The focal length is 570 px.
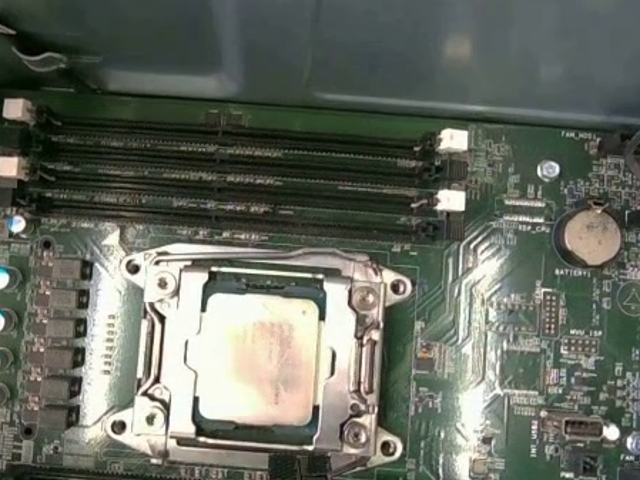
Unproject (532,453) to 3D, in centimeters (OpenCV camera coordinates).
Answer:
(7.4, 7.5, 20.1)

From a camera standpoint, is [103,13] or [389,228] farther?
[389,228]

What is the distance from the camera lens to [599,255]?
0.673 ft

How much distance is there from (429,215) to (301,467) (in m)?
0.10

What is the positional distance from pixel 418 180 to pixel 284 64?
0.06 meters

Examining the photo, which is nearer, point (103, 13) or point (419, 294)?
point (103, 13)

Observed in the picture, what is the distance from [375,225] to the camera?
0.20m

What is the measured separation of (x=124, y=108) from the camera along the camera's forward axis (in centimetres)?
20.1

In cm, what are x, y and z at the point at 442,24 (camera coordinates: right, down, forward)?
(3.1, -5.6, 15.2)

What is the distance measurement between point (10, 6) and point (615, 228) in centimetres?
20.7

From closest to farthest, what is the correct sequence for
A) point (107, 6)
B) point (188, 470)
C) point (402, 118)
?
point (107, 6) < point (188, 470) < point (402, 118)

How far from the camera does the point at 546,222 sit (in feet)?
0.69

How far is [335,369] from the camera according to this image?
190 millimetres

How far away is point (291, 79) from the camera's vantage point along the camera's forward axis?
189mm

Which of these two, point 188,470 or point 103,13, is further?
point 188,470

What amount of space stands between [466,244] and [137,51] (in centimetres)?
13.0

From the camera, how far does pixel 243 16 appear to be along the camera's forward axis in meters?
0.15

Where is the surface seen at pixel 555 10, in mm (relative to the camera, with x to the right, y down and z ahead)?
(56, -55, 144)

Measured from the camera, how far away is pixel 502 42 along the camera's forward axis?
0.16m

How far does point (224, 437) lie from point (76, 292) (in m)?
0.07

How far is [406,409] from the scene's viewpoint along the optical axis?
199mm

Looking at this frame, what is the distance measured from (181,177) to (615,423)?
0.555ft

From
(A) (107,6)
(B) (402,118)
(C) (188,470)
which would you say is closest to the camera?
(A) (107,6)
